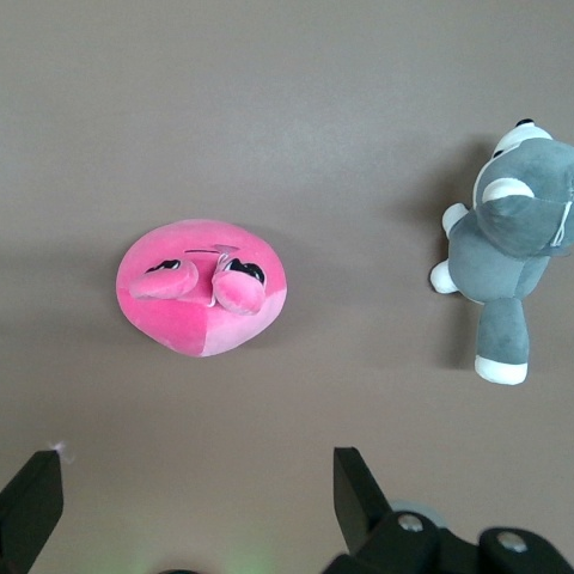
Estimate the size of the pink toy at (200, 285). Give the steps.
Real size ≈ 19.0 cm
Endpoints: (128, 250), (272, 321)
Size in the image = sqrt((272 - 128)^2 + (321 - 250)^2) = 161 px
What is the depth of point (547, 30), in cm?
52.6
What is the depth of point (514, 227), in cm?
43.3
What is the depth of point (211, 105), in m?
0.55
